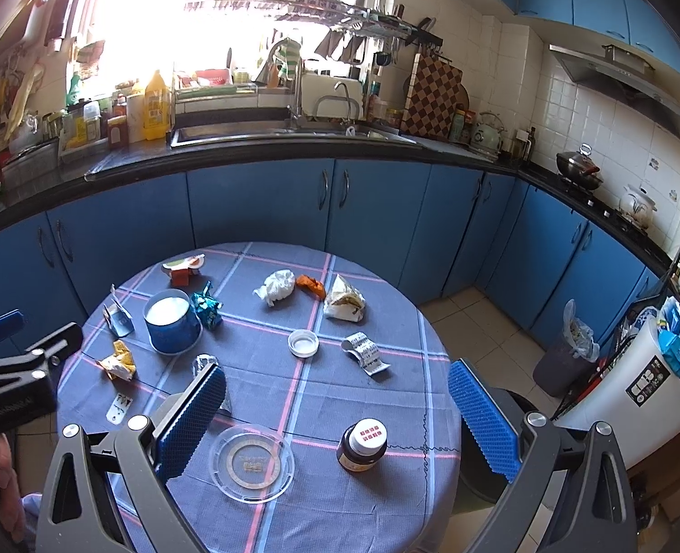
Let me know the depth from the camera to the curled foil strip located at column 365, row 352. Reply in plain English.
The curled foil strip located at column 365, row 352 lies at roughly 347 millimetres from the camera.
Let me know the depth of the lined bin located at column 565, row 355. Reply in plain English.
The lined bin located at column 565, row 355 lies at roughly 888 millimetres from the camera.
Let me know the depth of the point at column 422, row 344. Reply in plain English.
The point at column 422, row 344 lies at roughly 394 millimetres from the camera.
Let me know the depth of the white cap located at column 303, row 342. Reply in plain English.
The white cap located at column 303, row 342 lies at roughly 369 millimetres from the camera.
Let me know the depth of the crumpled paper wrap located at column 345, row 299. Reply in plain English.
The crumpled paper wrap located at column 345, row 299 lies at roughly 414 millimetres from the camera.
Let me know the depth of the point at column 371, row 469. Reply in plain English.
The point at column 371, row 469 lies at roughly 239 millimetres from the camera.
